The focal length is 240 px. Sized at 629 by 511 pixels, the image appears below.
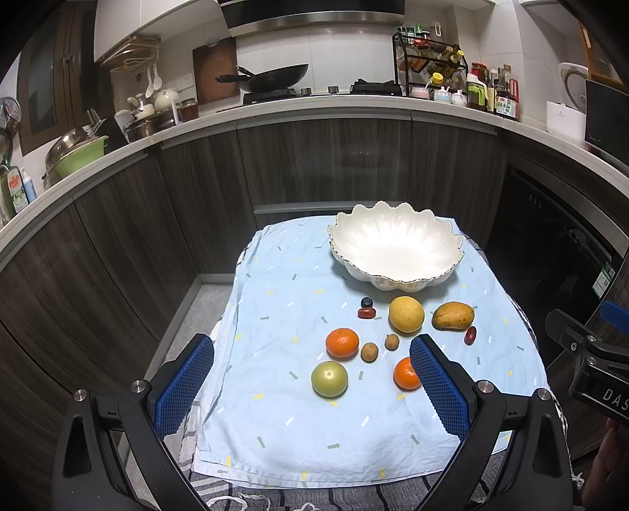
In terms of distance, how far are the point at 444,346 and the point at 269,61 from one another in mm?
1418

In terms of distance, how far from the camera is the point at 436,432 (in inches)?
8.72

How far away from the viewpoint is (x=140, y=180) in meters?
0.696

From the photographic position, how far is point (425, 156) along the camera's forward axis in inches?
27.75

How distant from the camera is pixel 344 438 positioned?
239 millimetres

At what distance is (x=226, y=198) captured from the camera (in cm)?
88.1

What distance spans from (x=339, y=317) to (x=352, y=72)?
48.85 inches

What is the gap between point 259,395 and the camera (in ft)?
0.962

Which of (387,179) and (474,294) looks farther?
(387,179)

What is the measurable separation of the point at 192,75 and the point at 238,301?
1377 mm

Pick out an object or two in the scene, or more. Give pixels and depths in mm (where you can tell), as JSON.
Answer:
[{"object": "spice rack", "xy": [424, 63]}, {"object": "light blue cloth", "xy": [274, 424], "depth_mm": 260}, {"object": "wok", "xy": [271, 77], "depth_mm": 726}, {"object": "green fruit", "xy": [329, 379], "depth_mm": 272}, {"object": "yellow citrus", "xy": [407, 314], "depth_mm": 332}, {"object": "white scalloped bowl", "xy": [395, 245], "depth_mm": 537}]

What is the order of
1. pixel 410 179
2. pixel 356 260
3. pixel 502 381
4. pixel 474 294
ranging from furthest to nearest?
pixel 410 179, pixel 356 260, pixel 474 294, pixel 502 381

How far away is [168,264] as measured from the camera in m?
0.911

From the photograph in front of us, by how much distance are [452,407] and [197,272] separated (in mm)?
1261

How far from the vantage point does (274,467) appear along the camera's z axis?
21.3cm

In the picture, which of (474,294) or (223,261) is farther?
(223,261)

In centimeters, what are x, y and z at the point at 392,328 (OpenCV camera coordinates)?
(13.2, 9.7, 36.8)

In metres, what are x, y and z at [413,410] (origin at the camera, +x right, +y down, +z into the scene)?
(0.133, 0.185, 0.255)
